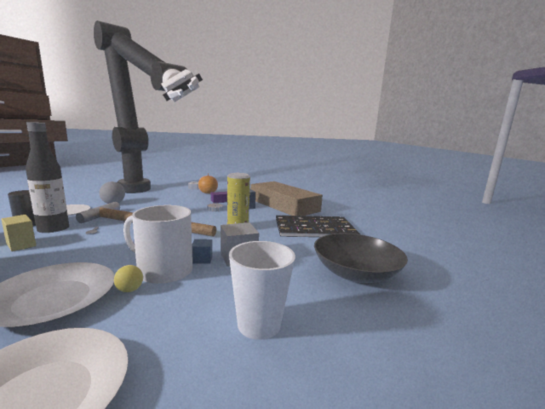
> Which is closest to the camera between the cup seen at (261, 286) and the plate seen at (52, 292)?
When the cup seen at (261, 286) and the plate seen at (52, 292) are compared by distance to the camera, the closer is the cup.
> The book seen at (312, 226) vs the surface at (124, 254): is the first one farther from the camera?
Yes.
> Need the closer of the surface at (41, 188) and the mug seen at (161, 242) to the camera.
Of the surface at (41, 188) and the mug seen at (161, 242), the shallower in depth is the mug seen at (161, 242).
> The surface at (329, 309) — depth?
The range from the camera to the surface at (329, 309) is 42.2 cm.
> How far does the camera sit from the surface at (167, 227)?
Seen from the camera, the surface at (167, 227) lies at a depth of 44.5 cm.
